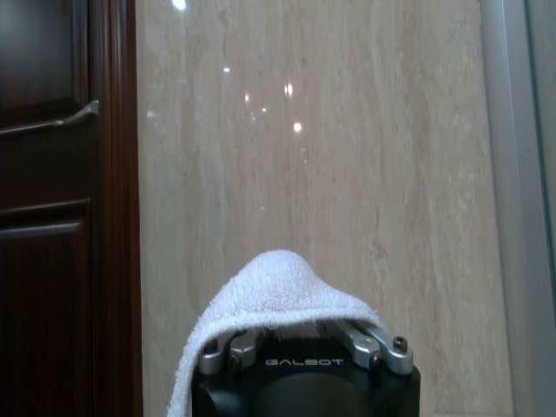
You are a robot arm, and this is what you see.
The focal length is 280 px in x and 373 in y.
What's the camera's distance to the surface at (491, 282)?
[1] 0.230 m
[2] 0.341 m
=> [2]
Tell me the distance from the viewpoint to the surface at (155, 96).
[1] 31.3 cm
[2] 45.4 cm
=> [2]
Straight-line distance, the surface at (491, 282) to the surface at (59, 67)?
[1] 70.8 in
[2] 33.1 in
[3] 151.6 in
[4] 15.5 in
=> [2]
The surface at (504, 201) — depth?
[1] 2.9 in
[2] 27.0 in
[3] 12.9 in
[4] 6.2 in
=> [3]
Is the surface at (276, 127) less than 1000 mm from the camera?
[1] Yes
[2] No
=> [1]
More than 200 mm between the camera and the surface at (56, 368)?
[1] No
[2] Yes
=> [2]
